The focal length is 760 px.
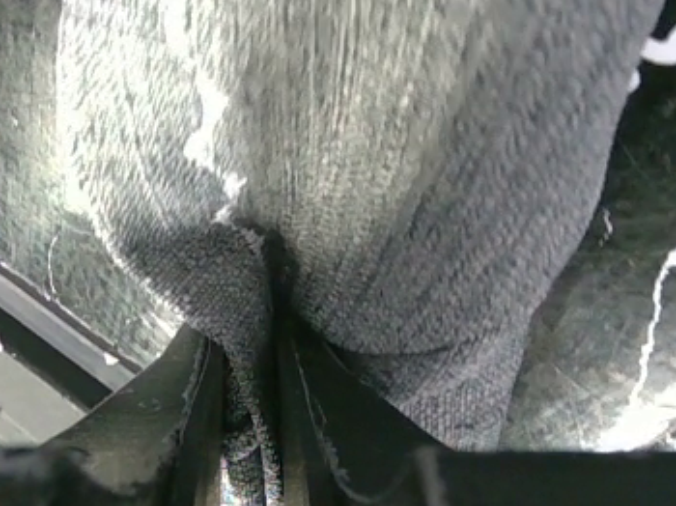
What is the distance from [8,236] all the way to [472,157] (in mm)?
141

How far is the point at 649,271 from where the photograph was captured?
115mm

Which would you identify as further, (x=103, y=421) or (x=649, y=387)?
(x=649, y=387)

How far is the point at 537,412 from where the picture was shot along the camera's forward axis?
0.471 feet

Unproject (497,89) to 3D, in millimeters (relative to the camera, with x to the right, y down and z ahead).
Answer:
(20, -20, 96)

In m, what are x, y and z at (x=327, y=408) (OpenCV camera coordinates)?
(-0.001, 0.018, 0.092)

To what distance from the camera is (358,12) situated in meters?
0.098

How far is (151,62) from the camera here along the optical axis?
0.119 metres

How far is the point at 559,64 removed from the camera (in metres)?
0.092

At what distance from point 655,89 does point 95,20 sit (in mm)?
87

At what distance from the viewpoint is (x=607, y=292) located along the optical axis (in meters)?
0.121

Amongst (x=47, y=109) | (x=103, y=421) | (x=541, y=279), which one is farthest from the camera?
(x=47, y=109)

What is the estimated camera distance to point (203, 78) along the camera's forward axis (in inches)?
4.41

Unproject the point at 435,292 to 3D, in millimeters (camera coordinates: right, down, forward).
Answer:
(14, 6, 115)

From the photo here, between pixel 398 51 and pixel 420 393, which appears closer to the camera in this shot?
pixel 398 51

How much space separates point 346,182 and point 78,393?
158mm

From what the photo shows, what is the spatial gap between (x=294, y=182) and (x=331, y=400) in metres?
0.037

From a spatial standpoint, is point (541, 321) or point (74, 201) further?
point (74, 201)

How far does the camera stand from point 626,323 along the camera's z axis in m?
0.123

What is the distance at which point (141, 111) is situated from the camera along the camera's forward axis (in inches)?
4.84

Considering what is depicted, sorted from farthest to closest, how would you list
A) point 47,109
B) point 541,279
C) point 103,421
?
point 47,109, point 541,279, point 103,421

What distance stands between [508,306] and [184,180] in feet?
0.176
